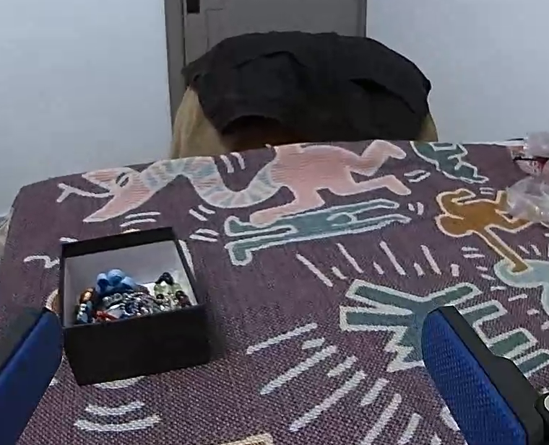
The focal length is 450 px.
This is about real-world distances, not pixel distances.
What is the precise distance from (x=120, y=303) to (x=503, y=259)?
396mm

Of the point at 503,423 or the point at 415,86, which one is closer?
the point at 503,423

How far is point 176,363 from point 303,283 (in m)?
0.150

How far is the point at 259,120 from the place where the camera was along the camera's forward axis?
0.785 meters

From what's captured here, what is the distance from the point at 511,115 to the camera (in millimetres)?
1172

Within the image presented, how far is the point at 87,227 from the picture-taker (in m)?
0.493

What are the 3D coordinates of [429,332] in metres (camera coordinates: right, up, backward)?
(0.042, -0.030, -0.114)

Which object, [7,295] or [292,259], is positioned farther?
[292,259]

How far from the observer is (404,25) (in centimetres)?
157.3

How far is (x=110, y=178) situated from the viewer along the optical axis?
22.16 inches

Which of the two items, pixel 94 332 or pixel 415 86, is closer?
pixel 94 332

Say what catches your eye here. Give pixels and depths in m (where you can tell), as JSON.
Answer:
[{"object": "patterned purple cloth", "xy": [308, 299], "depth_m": 0.400}, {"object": "small black box", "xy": [133, 315]}, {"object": "black jacket", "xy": [308, 83], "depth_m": 0.817}]

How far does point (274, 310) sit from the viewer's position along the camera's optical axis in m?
0.386

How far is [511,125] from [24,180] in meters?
1.872

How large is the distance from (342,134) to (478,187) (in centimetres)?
29.4

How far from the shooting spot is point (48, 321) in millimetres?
99

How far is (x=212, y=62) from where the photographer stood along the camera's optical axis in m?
0.808

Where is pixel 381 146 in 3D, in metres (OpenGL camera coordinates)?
(0.162, 0.112, -0.655)
